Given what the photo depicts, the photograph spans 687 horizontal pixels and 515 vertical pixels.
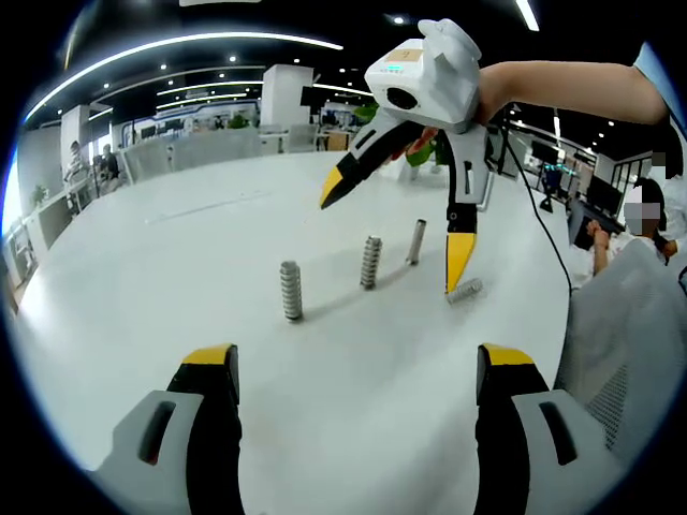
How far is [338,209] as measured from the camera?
0.429 metres

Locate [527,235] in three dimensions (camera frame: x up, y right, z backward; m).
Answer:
(0.037, 0.426, -0.433)

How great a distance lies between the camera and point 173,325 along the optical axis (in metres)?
0.162

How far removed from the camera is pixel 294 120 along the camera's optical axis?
4.409 metres

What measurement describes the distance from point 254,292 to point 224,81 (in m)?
6.425

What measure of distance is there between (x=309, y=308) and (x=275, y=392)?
91mm

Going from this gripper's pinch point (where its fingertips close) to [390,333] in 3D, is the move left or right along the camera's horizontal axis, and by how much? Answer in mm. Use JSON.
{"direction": "right", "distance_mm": 30}

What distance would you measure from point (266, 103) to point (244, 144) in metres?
4.455

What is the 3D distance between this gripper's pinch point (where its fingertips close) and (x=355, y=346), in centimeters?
6.6

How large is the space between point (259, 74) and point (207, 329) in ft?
20.854

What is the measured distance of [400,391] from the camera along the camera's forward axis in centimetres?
14.2

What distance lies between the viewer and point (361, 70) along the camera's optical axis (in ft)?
14.508

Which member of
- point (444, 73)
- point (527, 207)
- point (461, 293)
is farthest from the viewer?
point (527, 207)

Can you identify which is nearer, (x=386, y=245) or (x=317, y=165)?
(x=386, y=245)

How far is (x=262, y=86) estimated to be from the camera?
413.9cm

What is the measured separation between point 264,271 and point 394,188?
1.505 feet

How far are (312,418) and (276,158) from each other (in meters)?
1.039

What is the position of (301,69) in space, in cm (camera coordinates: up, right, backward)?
(416.1, -117.4, -389.0)

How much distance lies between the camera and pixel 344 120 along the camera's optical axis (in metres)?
5.214

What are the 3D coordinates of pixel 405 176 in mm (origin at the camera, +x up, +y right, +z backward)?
(239, 170, -693)

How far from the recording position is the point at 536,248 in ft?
1.232

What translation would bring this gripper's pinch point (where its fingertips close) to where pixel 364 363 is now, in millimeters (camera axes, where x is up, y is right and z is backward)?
(-30, 6, -48)

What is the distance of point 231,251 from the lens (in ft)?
0.915

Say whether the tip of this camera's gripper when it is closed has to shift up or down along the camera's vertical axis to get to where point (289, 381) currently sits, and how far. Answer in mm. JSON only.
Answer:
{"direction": "down", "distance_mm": 38}

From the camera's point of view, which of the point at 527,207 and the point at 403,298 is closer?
the point at 403,298

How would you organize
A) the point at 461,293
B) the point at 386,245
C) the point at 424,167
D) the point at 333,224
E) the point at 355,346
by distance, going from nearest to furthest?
1. the point at 355,346
2. the point at 461,293
3. the point at 386,245
4. the point at 333,224
5. the point at 424,167

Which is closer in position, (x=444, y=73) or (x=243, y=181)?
(x=444, y=73)
